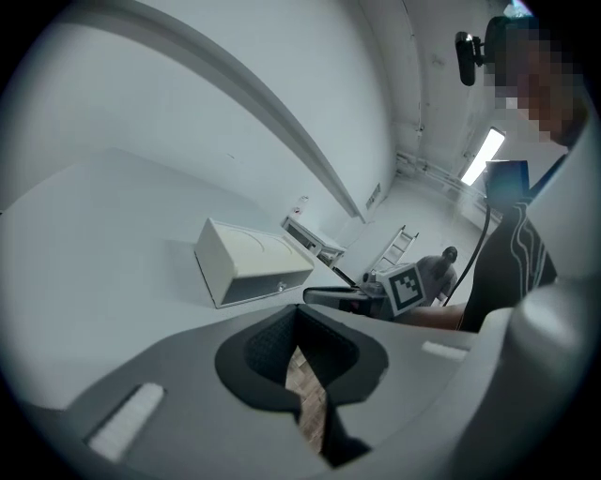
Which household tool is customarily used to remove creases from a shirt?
A clothes iron
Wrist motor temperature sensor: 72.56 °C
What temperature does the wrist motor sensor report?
72.56 °C
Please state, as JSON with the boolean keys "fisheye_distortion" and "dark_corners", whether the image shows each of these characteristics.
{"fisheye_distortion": true, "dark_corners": true}
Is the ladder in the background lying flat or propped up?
Propped up
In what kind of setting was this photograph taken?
It was taken indoors, in a room with pale walls.
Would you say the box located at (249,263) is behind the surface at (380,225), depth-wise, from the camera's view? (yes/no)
No
